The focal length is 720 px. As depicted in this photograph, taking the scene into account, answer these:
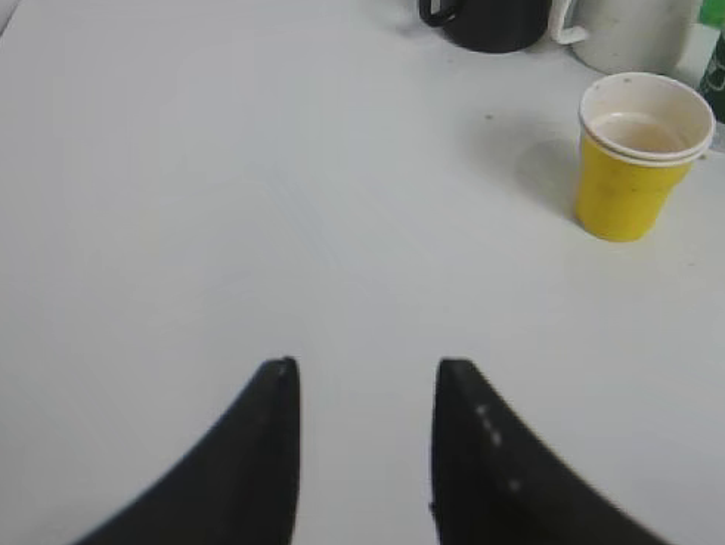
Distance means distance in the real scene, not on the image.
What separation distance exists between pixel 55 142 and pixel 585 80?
1.309 feet

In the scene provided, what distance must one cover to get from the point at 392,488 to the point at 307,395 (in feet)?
0.21

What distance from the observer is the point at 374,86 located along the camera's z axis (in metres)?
0.56

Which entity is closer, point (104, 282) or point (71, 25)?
point (104, 282)

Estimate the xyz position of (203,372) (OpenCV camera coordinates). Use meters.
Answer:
(-0.087, 0.055, 0.401)

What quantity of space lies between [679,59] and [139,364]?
0.45m

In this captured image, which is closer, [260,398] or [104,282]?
[260,398]

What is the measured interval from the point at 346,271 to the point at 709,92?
273 mm

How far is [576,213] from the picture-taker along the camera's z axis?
0.47 meters

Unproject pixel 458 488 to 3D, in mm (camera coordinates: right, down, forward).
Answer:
(13, 29, 102)

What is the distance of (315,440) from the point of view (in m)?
0.38

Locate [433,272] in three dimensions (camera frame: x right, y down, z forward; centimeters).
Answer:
(4.3, 0.0, 44.2)

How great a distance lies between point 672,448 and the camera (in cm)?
37.4

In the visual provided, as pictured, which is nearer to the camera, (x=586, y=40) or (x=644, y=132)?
(x=644, y=132)

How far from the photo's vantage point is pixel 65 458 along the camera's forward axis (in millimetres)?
371

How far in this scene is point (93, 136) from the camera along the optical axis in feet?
1.71

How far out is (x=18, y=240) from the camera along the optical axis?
1.508ft

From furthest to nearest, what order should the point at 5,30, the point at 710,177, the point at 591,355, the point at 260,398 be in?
the point at 5,30
the point at 710,177
the point at 591,355
the point at 260,398

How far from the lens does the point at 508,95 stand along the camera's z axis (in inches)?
21.55

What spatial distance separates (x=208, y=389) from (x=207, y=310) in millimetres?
52

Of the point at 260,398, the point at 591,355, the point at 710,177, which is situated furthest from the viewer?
the point at 710,177

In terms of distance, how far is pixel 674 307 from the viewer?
42.7 cm

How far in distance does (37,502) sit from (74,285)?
13.1cm
